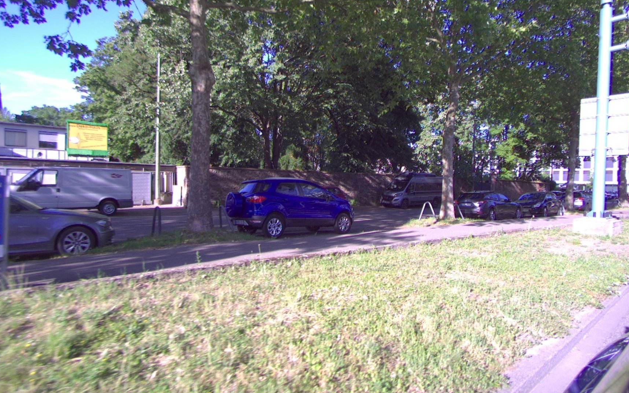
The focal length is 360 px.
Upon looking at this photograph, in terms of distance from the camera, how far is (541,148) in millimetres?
46311

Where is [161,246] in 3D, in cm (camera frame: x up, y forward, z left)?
(-98, 736, 312)

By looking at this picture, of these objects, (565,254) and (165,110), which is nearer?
(565,254)

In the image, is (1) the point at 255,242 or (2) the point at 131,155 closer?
(1) the point at 255,242

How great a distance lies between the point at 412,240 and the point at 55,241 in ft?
23.3

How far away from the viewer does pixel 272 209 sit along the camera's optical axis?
31.9 feet

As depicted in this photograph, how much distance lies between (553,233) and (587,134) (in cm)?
445

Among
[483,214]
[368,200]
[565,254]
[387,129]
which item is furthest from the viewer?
[387,129]

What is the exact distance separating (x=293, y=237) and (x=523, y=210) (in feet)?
47.2

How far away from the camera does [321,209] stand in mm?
10771

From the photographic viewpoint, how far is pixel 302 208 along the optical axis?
1036cm

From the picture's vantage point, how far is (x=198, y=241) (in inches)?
310

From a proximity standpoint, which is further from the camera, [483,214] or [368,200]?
[368,200]

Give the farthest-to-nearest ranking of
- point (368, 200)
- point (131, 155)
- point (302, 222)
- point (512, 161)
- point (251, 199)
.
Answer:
point (512, 161)
point (131, 155)
point (368, 200)
point (302, 222)
point (251, 199)

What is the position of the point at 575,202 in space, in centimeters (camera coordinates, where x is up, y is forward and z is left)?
(-36, 2357, -1664)

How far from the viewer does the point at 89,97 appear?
41688mm

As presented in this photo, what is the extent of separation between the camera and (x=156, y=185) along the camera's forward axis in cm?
2042

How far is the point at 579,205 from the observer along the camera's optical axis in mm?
24209

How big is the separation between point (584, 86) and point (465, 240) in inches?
600

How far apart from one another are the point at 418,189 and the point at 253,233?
20.2 meters

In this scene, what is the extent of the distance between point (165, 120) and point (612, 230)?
18.5m

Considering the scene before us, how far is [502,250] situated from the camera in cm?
753

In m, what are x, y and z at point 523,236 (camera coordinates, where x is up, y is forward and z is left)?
(-0.99, 9.43, -5.34)
